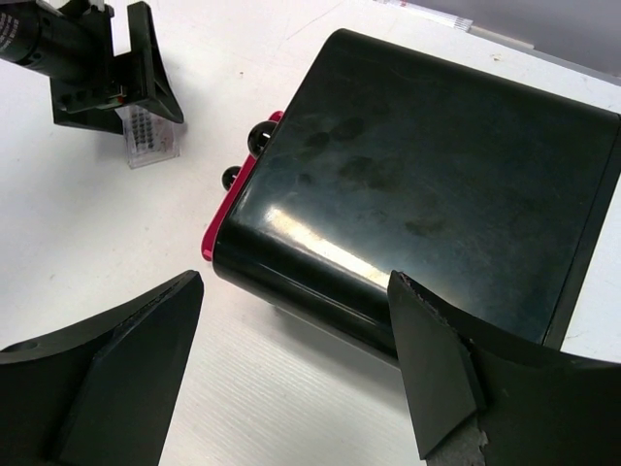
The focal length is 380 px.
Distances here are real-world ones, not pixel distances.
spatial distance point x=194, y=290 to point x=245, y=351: 258 mm
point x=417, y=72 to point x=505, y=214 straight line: 103 mm
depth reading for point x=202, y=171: 446 mm
